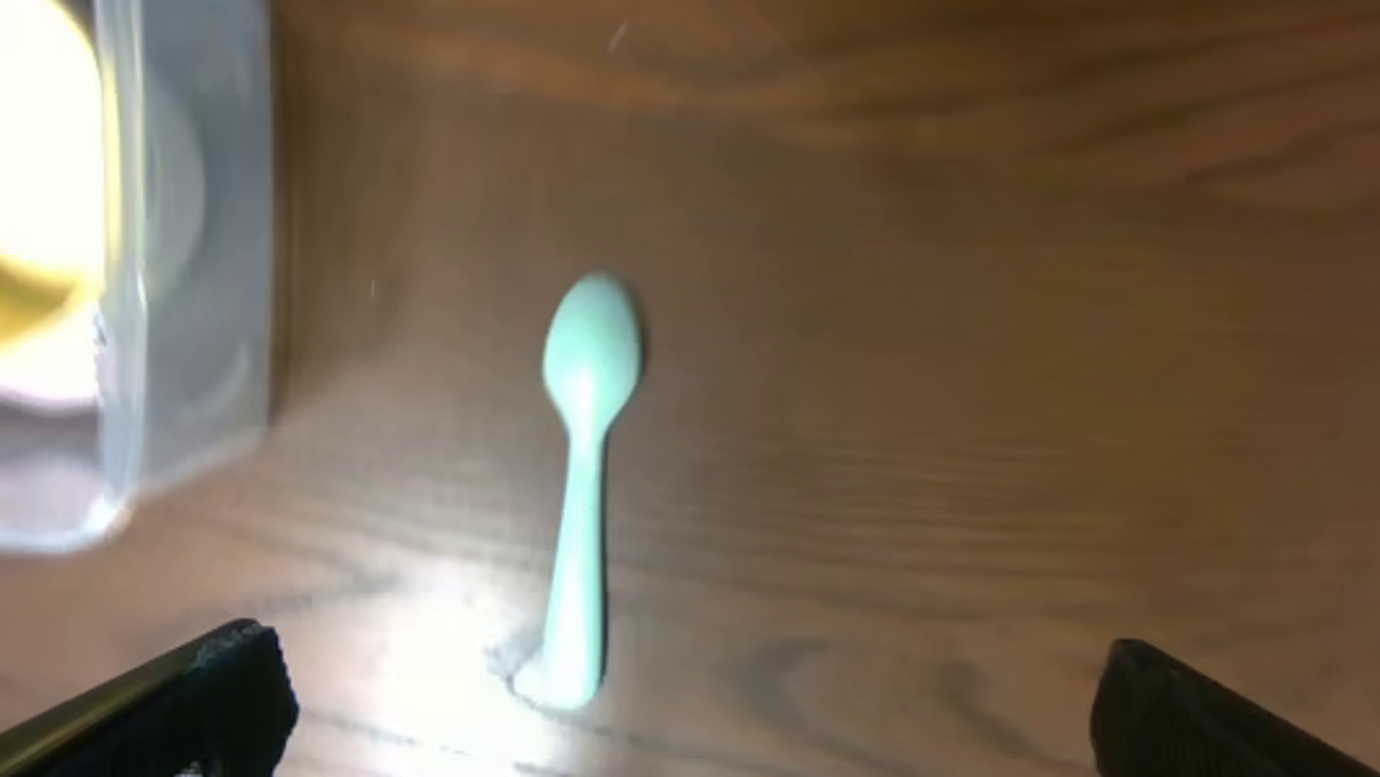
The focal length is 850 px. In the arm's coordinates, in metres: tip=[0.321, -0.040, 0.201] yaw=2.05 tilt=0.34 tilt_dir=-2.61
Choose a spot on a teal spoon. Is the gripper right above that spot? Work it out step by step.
Teal spoon: pixel (591, 359)
Going straight down, the gripper lands at: (691, 437)
Offset right in the picture ≈ -0.034 m
Offset up in the picture ≈ 0.029 m
Picture right, in the arm's axes = (cos(yaw), sin(yaw)) = (cos(2.05), sin(2.05)) = (-0.461, 0.887)
Picture up, in the arm's axes = (-sin(yaw), cos(yaw)) = (-0.887, -0.461)
Move = offset right × picture right + offset up × picture up = -0.034 × (-0.461, 0.887) + 0.029 × (-0.887, -0.461) = (-0.010, -0.044) m
New position = tip + move = (0.321, -0.040) + (-0.010, -0.044) = (0.311, -0.084) m
Length of the move = √((-0.010)² + (-0.044)²) = 0.045 m
Lined up (within 0.02 m)? 0.045 ≥ 0.02, so no
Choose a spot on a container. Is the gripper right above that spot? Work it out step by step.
Container: pixel (1, 354)
Going straight down, the gripper lands at: (691, 437)
Offset right in the picture ≈ -0.205 m
Offset up in the picture ≈ 0.032 m
Picture right, in the arm's axes = (cos(yaw), sin(yaw)) = (cos(2.05), sin(2.05)) = (-0.461, 0.887)
Picture up, in the arm's axes = (-sin(yaw), cos(yaw)) = (-0.887, -0.461)
Move = offset right × picture right + offset up × picture up = -0.205 × (-0.461, 0.887) + 0.032 × (-0.887, -0.461) = (0.066, -0.197) m
New position = tip + move = (0.321, -0.040) + (0.066, -0.197) = (0.387, -0.237) m
Length of the move = √(0.066² + (-0.197)²) = 0.208 m
Lined up (within 0.02 m)? 0.208 ≥ 0.02, so no
